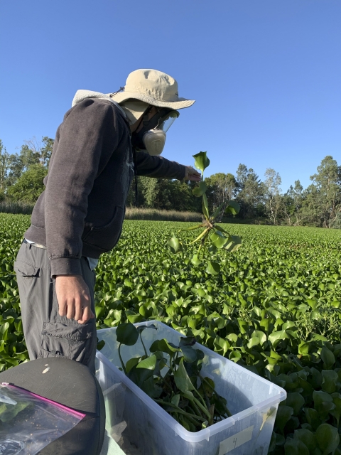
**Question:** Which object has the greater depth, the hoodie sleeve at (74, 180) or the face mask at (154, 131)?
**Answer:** face mask

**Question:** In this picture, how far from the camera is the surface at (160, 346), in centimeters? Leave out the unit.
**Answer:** 170.6

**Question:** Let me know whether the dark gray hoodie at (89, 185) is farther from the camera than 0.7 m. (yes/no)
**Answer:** yes

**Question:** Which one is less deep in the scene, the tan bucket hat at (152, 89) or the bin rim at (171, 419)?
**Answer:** bin rim

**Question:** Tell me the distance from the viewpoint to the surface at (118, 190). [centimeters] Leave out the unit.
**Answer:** 153.9

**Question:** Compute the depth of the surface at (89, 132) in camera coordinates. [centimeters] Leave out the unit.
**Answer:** 139.5

